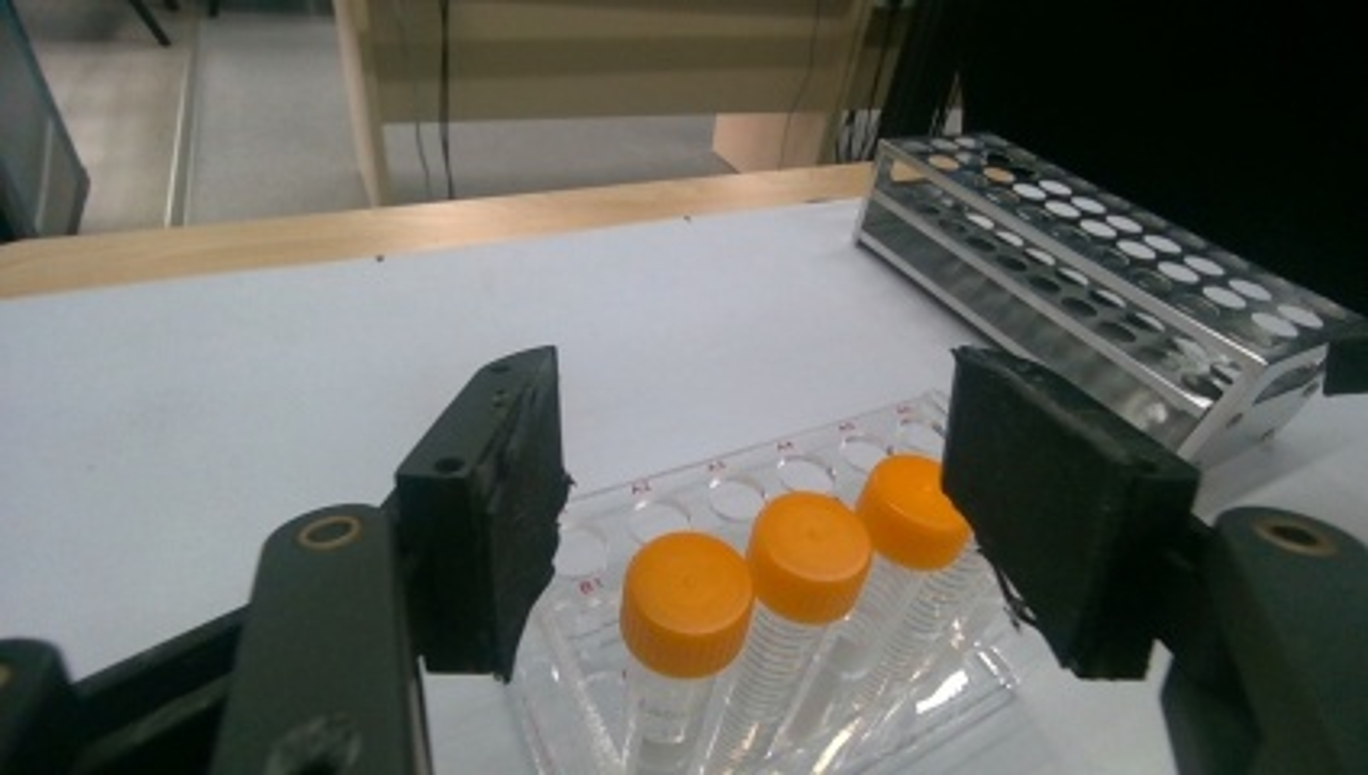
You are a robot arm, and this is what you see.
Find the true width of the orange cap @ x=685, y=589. 19 millimetres, roughly.
